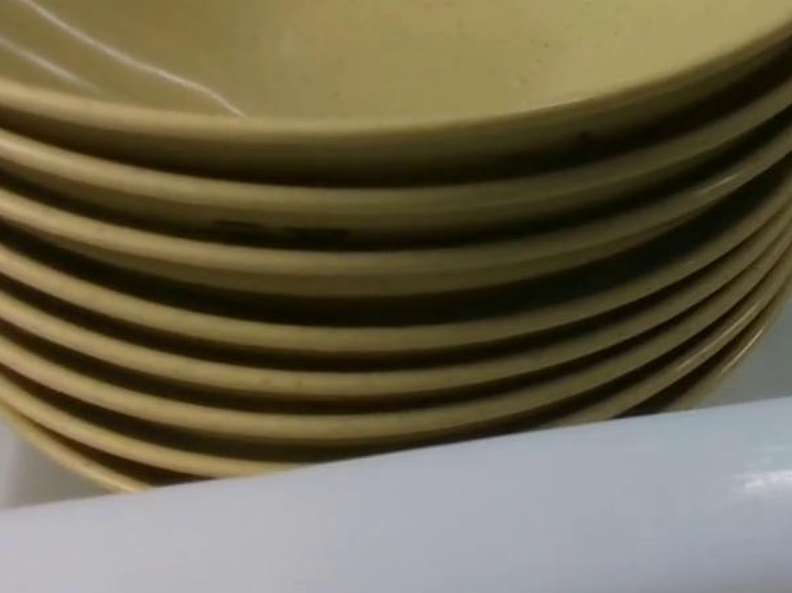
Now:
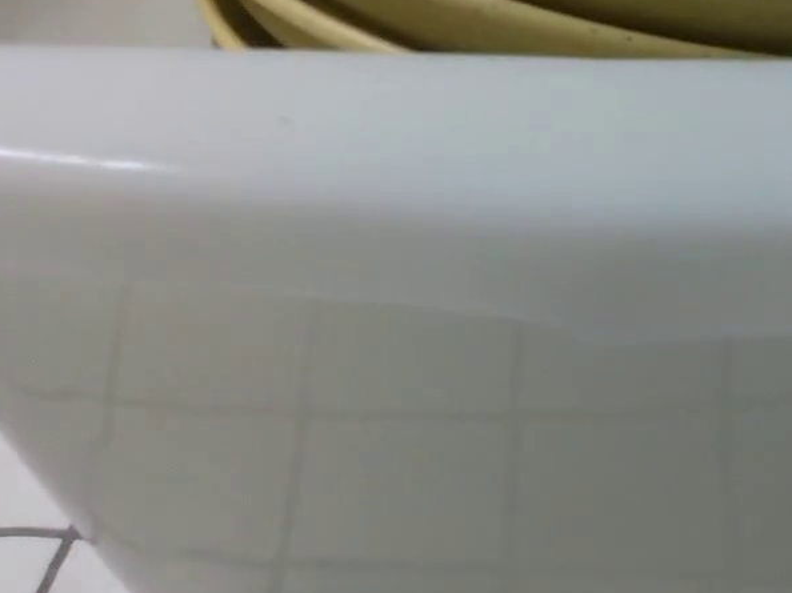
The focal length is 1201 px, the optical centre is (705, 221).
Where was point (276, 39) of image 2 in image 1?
[7, 364]
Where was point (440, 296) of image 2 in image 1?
out of view
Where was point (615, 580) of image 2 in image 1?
out of view
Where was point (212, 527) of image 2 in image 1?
out of view
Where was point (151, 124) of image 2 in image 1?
out of view
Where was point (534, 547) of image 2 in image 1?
out of view
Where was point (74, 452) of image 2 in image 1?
out of view
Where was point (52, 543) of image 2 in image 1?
out of view
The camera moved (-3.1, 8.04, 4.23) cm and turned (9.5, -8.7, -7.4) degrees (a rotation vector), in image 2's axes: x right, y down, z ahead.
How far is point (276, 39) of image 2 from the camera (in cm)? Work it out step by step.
Same point in image 1: (7, 364)
Lens distortion: small
With the camera's turn undone = (7, 364) rotated by (-9.5, 8.7, 7.4) degrees = (194, 476)
Shift in y = 476 − 39 = 437 px
Pixels from centre = 476 − 221 = 255 px
Depth = (focal length × move down − pixels from centre × move ahead) ÷ shift = (1201 × 8.04 − 255 × 4.23) ÷ 437 = (9656.04 − 1078.65) ÷ 437 = 8577.39 ÷ 437 = 19.6 cm
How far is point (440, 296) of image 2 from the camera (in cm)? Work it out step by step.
Same point in image 1: out of view, so can't triangulate
Estimated depth ≈ 12.8 cm
